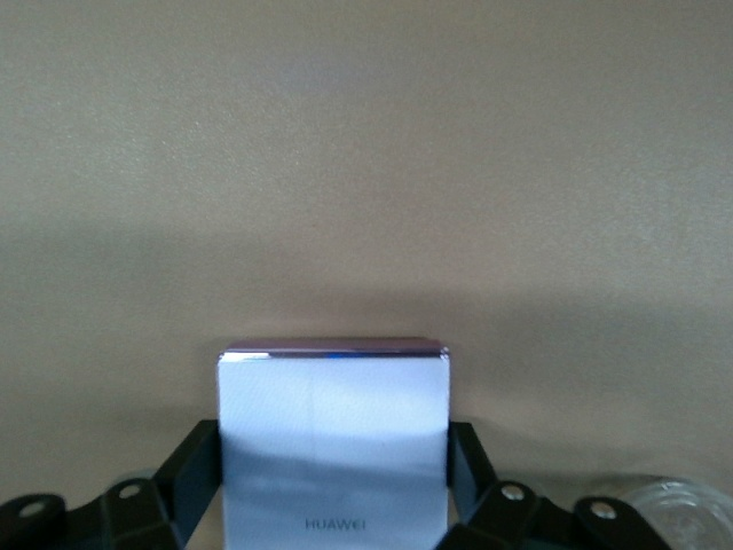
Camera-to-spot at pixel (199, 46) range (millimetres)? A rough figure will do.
147 millimetres
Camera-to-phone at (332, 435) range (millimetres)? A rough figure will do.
139 millimetres
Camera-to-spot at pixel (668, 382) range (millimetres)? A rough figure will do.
155 millimetres
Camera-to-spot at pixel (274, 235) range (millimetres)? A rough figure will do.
152 millimetres
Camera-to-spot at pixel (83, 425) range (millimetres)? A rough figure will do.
159 millimetres
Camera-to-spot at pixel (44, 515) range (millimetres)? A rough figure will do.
99 millimetres
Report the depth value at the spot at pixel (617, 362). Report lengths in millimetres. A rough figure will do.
155 millimetres
